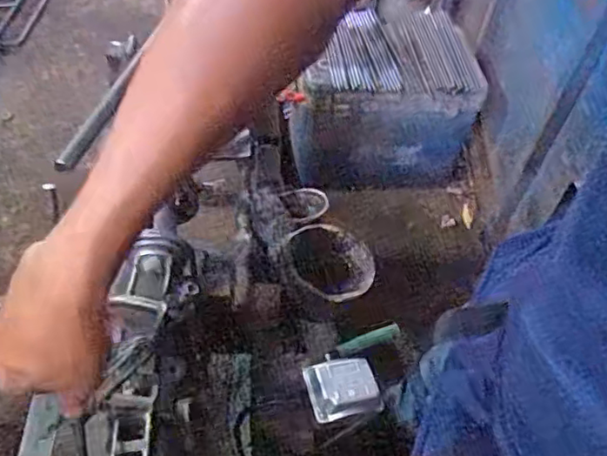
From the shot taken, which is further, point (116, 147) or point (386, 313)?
point (386, 313)

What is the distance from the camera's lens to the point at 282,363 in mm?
789

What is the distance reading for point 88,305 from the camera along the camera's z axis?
1.100 feet

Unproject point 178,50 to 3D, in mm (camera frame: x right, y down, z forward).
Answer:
(-66, -93, 323)

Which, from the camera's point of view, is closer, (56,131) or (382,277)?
(382,277)

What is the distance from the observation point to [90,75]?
7.010 feet

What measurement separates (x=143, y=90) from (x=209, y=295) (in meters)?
0.450

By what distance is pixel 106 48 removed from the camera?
221.7cm

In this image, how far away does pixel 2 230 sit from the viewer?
1.697 meters

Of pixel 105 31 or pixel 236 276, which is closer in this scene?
pixel 236 276

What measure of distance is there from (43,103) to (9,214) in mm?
464

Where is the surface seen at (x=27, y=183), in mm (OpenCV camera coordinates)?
(-825, -134, 1832)

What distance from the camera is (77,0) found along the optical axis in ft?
7.761

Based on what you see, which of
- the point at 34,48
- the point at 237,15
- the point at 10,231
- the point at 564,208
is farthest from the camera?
the point at 34,48

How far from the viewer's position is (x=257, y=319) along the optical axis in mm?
777

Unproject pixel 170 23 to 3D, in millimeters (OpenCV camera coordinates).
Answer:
(-69, -106, 316)

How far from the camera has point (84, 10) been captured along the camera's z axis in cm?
231.8

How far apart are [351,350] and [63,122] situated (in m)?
1.552

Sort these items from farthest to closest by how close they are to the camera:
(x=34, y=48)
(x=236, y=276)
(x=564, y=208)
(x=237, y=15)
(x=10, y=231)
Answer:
(x=34, y=48) > (x=10, y=231) > (x=236, y=276) > (x=564, y=208) > (x=237, y=15)

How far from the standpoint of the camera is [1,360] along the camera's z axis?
0.361m

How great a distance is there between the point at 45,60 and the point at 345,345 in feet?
5.865

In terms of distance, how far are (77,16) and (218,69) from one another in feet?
7.305

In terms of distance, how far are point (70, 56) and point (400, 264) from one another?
1.748m
